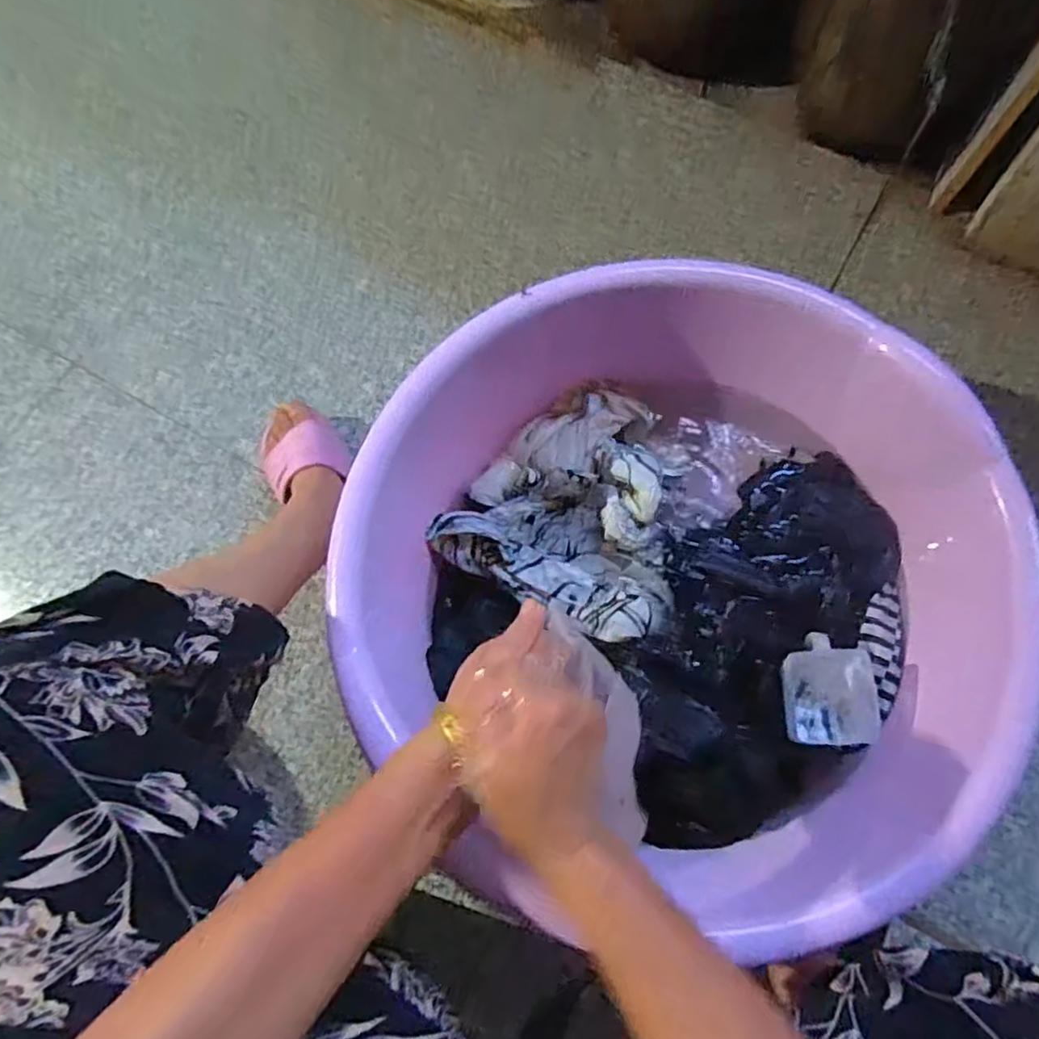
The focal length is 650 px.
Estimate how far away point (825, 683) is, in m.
0.588
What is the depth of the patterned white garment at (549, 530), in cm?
67.2
